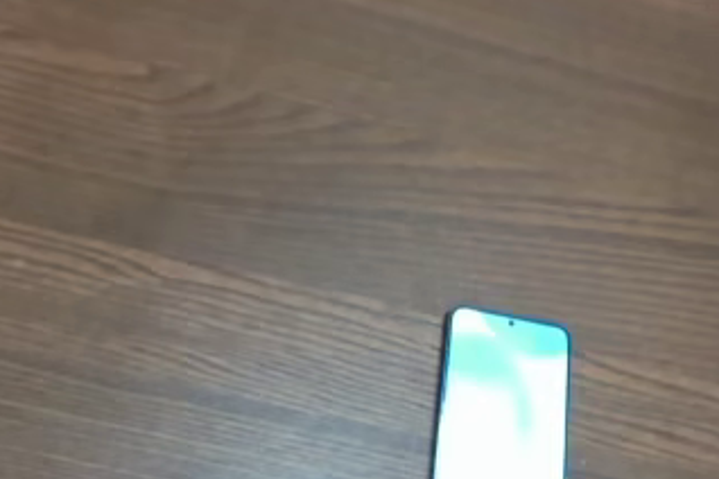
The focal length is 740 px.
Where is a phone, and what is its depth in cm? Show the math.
Position in the image: (500, 443)
Edge pixels: (434, 452), (565, 459)
Span in the image = √((565 − 434)² + (459 − 452)²) = 131 px
Real span ≈ 7.5 cm
Depth = focal length × real span ÷ span in the image = 740 × 7.5 ÷ 131 = 42.4 cm
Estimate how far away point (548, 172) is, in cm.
48.0
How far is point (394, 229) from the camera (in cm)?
44.5
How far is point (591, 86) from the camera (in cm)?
51.1
